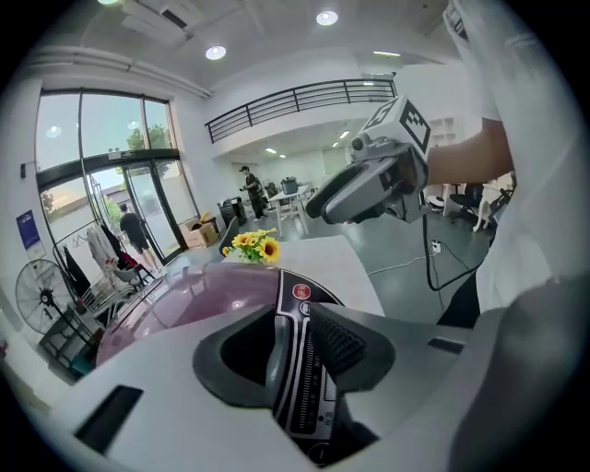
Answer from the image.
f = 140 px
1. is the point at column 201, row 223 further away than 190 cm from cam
yes
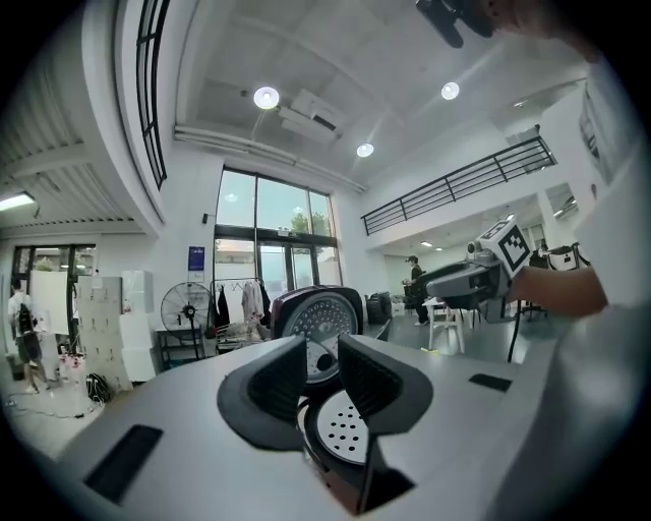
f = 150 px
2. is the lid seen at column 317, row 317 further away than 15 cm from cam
yes
